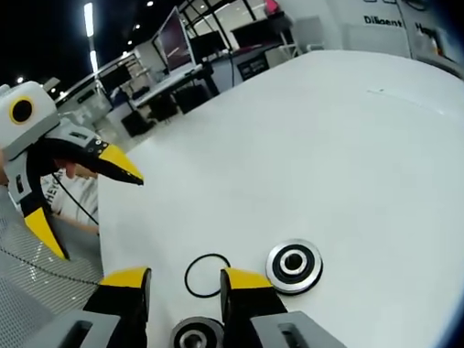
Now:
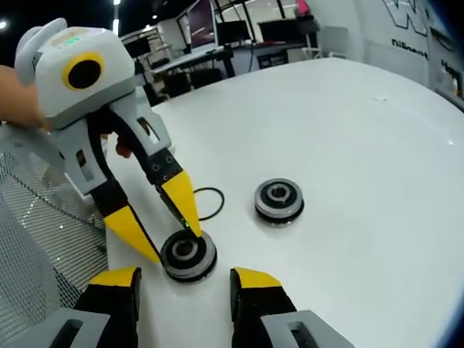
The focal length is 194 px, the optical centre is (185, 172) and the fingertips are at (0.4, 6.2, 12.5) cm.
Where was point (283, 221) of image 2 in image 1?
[301, 292]
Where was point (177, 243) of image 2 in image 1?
[183, 335]
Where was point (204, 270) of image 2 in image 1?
out of view
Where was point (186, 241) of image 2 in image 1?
[193, 333]
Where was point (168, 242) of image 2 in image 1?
[175, 333]
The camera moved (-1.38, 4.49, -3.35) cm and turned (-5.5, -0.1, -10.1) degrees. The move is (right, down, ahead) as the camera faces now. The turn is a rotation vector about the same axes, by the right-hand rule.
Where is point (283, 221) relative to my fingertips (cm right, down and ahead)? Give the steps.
In image 1: (301, 292)
Lens distortion: too large to triangulate
Depth by eye ~ 13.4 cm
Right of the camera ~ 7.6 cm
Down from the camera ~ 3.8 cm
From the fingertips = (right, down, depth) - fingertips = (7.6, 3.8, 13.4) - (0.4, 6.2, 12.5) = (7.2, -2.4, 0.9) cm
Is that point where the fingertips would close? no
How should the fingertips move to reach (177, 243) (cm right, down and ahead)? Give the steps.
In image 1: (183, 335)
Lens distortion: too large to triangulate
Depth by eye ~ 13.9 cm
Right of the camera ~ -0.6 cm
Down from the camera ~ 5.3 cm
From the fingertips = (right, down, depth) - fingertips = (-0.6, 5.3, 13.9) - (0.4, 6.2, 12.5) = (-1.0, -0.9, 1.4) cm
Is that point where the fingertips would close? maybe
